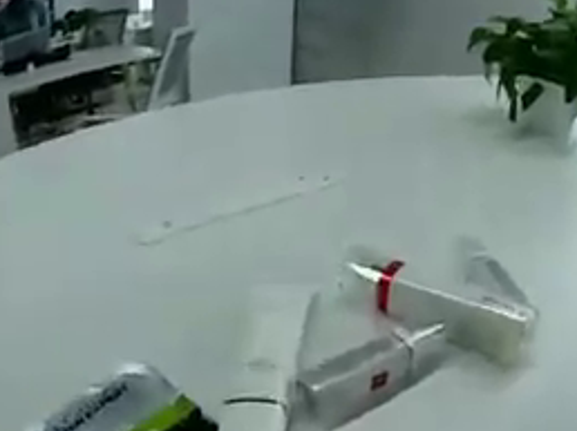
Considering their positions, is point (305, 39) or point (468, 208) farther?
point (305, 39)

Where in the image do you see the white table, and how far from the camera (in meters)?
[99, 260], 0.497 meters

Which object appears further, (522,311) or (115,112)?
(115,112)

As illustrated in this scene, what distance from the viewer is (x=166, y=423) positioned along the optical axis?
29.4 centimetres

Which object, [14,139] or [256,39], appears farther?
[256,39]

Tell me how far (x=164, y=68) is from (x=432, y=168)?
4.679 feet

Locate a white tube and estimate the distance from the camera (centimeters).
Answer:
(258, 378), 29.8 centimeters

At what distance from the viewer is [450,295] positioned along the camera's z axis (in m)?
0.35

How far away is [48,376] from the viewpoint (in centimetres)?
34.2

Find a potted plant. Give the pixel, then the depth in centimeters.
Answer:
(557, 48), 82.0 centimeters

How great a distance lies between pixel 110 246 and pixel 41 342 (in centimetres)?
16.1

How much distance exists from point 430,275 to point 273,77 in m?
3.04

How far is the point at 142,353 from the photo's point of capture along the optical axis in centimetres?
36.2

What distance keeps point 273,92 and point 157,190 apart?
0.61 metres

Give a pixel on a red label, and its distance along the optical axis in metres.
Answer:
(379, 380), 0.307 metres

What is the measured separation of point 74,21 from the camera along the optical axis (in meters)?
3.85

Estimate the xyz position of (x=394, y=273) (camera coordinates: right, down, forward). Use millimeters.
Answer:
(88, 48, 383)

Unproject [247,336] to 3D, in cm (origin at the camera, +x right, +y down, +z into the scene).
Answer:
(-3.3, 9.0, 35.1)

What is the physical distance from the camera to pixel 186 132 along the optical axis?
2.945 ft

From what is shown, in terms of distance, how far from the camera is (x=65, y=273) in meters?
0.48

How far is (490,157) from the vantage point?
2.544 ft

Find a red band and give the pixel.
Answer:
(394,289)
